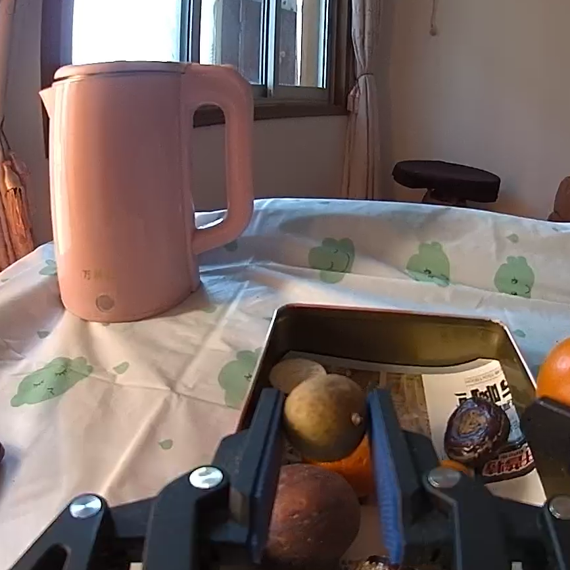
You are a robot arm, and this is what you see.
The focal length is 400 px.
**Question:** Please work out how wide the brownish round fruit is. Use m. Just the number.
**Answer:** 0.022

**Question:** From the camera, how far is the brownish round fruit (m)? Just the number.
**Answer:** 0.102

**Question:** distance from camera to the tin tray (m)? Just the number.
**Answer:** 0.258

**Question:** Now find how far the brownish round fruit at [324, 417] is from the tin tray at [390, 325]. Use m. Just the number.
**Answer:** 0.162

